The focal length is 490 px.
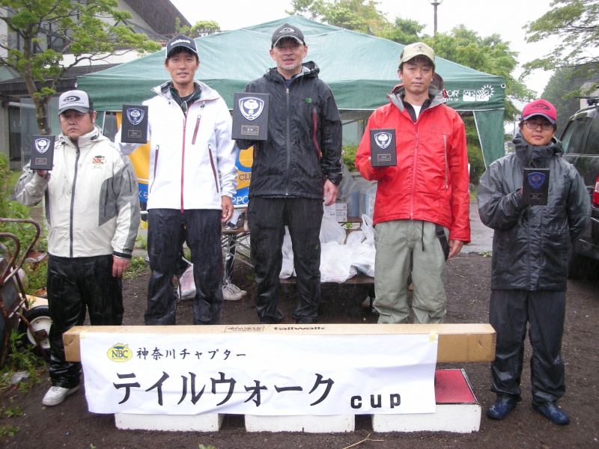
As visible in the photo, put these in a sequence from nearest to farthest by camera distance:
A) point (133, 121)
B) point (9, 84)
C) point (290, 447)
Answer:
point (290, 447) → point (133, 121) → point (9, 84)

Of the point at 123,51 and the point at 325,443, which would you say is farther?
the point at 123,51

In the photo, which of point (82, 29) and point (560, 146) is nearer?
point (560, 146)

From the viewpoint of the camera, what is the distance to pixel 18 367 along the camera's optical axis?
3574mm

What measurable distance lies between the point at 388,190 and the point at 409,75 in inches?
28.7

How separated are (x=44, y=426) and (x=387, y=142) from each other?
2.57 m

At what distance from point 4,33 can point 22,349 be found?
17.7 metres

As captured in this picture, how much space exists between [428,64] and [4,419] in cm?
336

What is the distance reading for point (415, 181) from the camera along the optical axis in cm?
304

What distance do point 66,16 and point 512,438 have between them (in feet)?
50.5

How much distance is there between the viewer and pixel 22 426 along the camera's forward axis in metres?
2.86

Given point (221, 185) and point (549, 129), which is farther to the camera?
point (221, 185)

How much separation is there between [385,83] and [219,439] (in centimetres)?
360

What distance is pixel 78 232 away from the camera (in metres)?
2.98

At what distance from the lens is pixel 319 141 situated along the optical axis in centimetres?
343

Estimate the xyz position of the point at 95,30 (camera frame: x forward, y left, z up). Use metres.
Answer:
(14.38, 5.93, 5.65)

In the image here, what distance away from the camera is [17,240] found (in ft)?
9.91

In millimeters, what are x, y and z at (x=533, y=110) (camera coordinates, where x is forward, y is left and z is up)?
(2709, -1281, 625)

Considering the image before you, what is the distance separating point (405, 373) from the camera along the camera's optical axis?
8.57 feet

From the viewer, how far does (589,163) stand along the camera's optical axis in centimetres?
549

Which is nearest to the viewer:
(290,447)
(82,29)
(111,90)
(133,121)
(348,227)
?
(290,447)

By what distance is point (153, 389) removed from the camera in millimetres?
2635

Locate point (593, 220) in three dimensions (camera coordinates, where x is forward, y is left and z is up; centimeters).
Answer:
(515, -306, 4)
